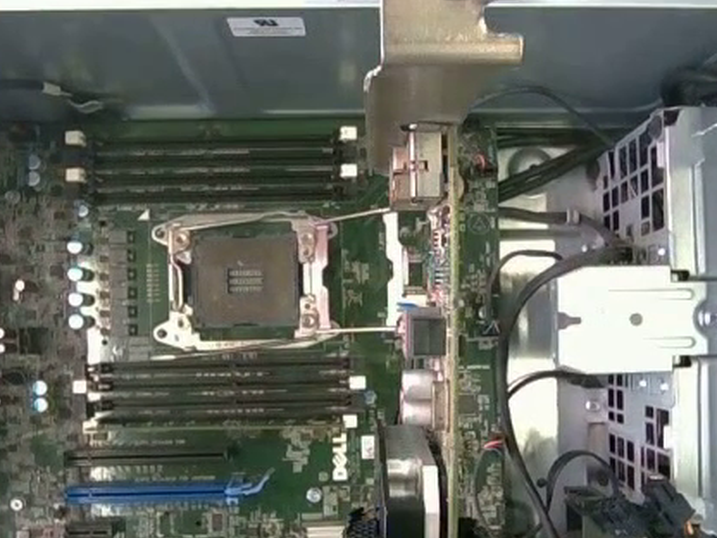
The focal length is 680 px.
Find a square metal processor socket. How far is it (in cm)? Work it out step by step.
Pixel: (243, 275)
Edge pixels: (192, 280), (299, 280)
Span in pixels = 299 − 192 = 107 px
True span ≈ 5.9 cm
Distance from the camera = focal length × true span / span in pixels = 680 × 5.9 / 107 = 37.5 cm
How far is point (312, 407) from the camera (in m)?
0.38
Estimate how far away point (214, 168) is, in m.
0.38
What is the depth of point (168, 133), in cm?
37.9
